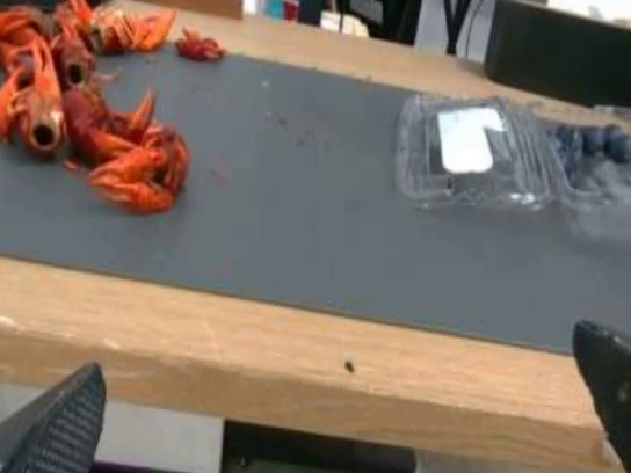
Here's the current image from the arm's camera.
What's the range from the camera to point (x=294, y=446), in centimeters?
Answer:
124.0
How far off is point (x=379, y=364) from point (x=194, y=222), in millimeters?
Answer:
126
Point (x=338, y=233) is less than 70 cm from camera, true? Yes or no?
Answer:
Yes
